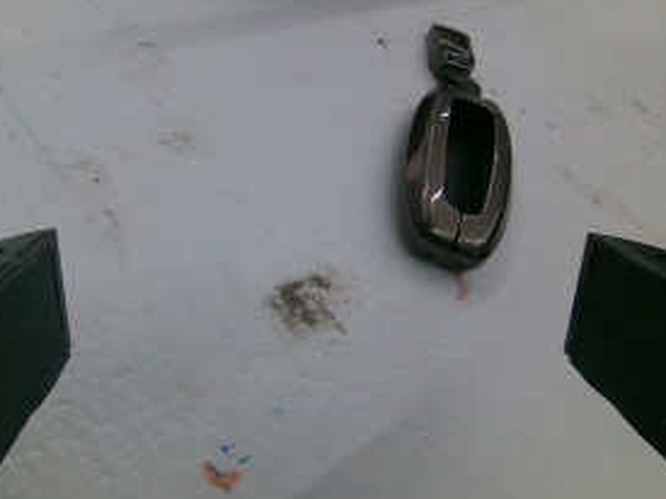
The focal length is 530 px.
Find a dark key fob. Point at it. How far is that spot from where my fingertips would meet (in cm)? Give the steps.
Where the fingertips would meet: at (308, 257), depth ≈ 11.4 cm
Dark key fob: at (458, 168), depth ≈ 19.3 cm
Forward = object depth − fingertip depth = 19.3 − 11.4 = 7.9 cm
Right of the fingertips ≈ 6.2 cm
Down from the fingertips ≈ -2.8 cm
Straight-line distance = √(forward² + right² + down²) = √(7.9² + 6.2² + (-2.8)²) = 10.4 cm
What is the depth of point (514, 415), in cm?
15.1
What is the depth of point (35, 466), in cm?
11.7
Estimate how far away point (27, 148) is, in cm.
17.2
